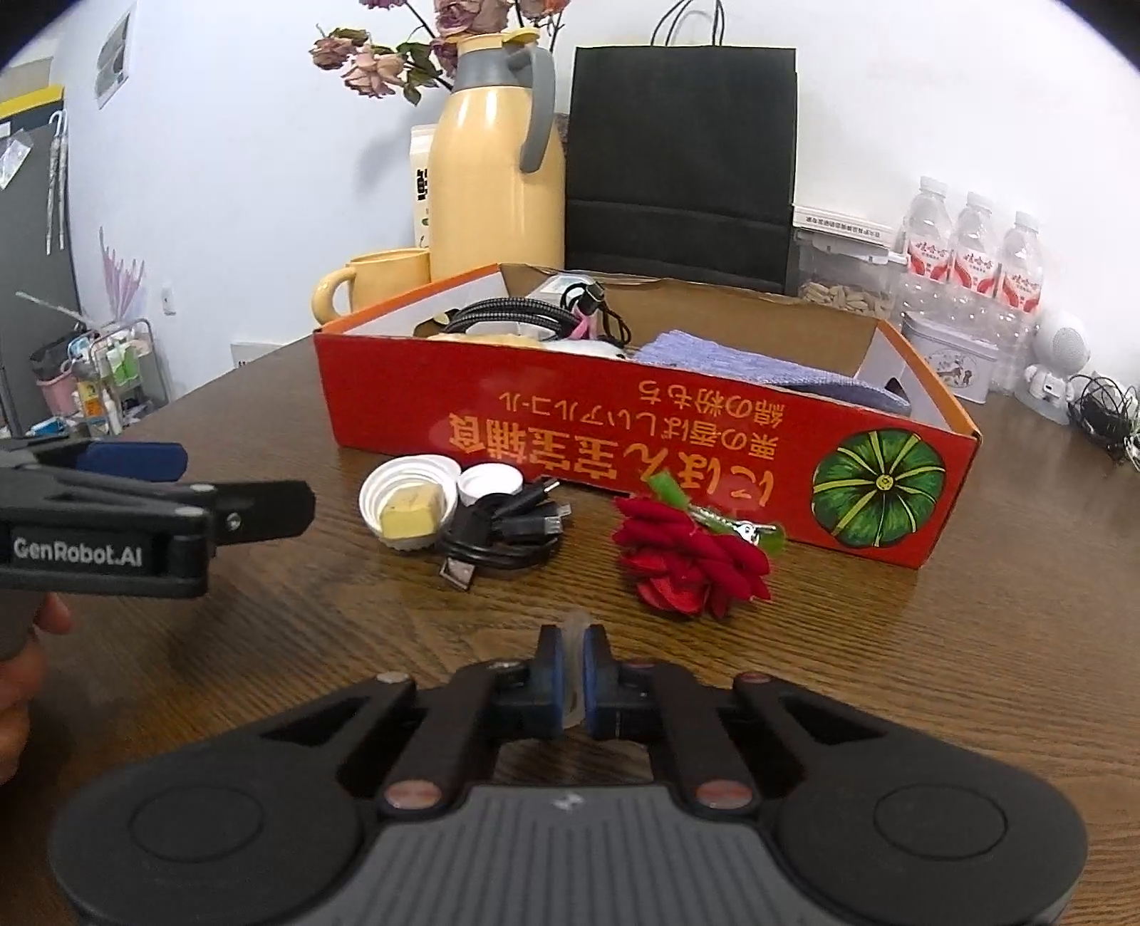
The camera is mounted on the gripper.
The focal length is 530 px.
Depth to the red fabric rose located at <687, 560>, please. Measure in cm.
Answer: ~16.6 centimetres.
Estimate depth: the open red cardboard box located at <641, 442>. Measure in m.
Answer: ~0.223 metres.
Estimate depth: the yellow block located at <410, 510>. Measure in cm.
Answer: ~19.4 centimetres.
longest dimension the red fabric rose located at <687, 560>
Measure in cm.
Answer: ~5.3 centimetres.
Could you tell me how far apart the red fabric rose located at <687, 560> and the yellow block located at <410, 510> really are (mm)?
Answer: ~103 millimetres.
